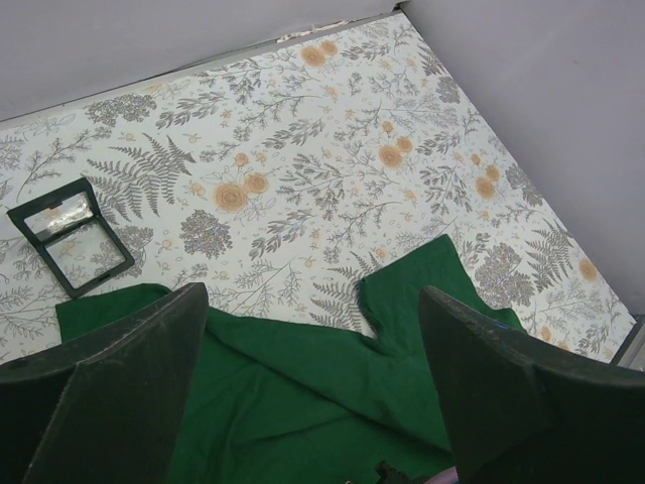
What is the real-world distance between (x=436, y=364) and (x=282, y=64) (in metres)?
0.573

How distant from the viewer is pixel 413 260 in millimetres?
557

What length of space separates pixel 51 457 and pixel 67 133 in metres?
0.482

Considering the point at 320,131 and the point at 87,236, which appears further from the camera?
the point at 320,131

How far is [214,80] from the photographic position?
545 millimetres

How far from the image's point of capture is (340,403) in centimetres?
43.4

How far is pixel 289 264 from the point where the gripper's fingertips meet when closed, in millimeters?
345

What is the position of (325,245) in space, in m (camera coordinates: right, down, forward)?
(0.014, 0.000, 0.519)

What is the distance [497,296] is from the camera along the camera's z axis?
0.592 m

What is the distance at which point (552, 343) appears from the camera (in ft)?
1.972

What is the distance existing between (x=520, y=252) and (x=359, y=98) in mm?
362

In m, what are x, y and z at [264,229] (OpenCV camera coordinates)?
(-0.063, -0.020, 0.496)

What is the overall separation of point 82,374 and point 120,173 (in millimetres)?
439

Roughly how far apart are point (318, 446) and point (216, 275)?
0.721 ft

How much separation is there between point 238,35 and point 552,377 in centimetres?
61.8

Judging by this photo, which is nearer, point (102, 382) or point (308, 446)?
point (102, 382)

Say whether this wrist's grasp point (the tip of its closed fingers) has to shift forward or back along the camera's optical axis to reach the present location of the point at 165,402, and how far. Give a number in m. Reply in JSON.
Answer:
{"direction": "back", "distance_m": 0.038}

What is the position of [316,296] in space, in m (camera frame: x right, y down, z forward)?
(0.003, 0.063, 0.490)

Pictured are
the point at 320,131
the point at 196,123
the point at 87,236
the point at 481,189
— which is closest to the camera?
the point at 87,236

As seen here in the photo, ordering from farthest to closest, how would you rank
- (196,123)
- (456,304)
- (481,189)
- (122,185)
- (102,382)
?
(481,189), (196,123), (122,185), (456,304), (102,382)

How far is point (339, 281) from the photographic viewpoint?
50.8 centimetres

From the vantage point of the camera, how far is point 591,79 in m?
0.608

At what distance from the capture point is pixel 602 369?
0.072 metres

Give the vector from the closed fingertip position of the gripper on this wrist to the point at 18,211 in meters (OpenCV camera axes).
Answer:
(-0.252, -0.047, 0.185)

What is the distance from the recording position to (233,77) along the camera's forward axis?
1.829ft

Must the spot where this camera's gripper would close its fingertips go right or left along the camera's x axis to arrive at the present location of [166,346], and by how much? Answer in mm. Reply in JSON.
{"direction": "left", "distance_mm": 40}

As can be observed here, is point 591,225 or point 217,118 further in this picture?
point 591,225
